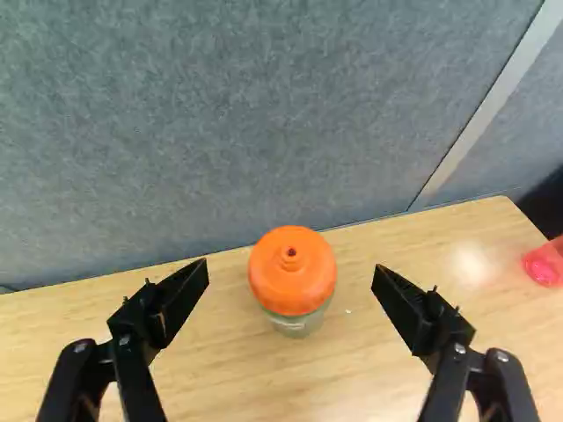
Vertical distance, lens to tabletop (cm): 35.5
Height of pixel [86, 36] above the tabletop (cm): 31.4
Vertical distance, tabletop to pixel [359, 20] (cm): 30.0
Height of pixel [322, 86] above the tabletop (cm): 25.0
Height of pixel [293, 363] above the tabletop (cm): 0.0
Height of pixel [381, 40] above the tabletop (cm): 28.4
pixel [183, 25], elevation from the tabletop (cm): 31.0
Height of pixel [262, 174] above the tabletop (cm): 14.6
